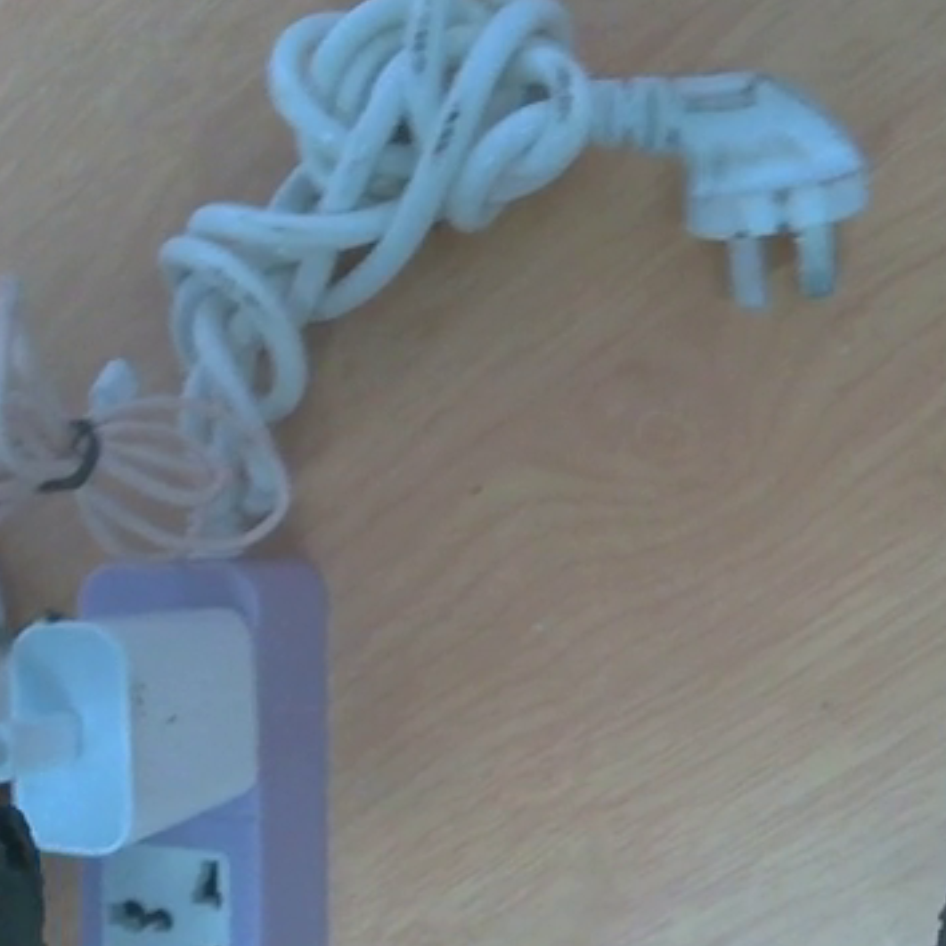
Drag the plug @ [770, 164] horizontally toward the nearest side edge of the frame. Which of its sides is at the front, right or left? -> right
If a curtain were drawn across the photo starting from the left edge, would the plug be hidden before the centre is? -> no
